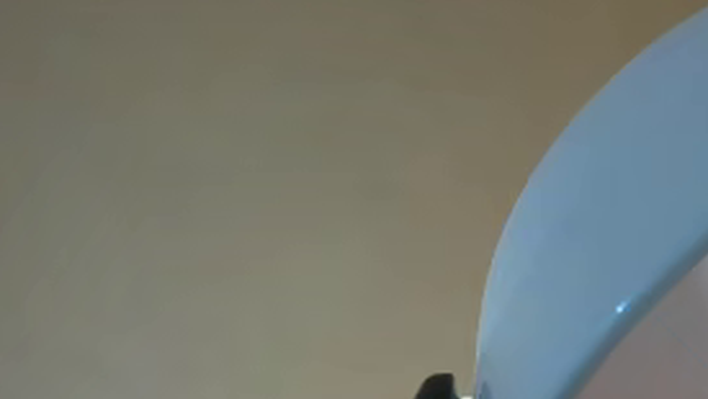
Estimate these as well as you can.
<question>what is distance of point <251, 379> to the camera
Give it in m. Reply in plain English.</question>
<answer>The depth is 0.547 m.</answer>
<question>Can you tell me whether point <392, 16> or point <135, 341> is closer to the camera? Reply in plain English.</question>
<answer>Pretty sure it's point <392, 16>.</answer>
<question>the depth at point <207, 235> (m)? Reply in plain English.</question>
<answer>0.498 m from the camera.</answer>
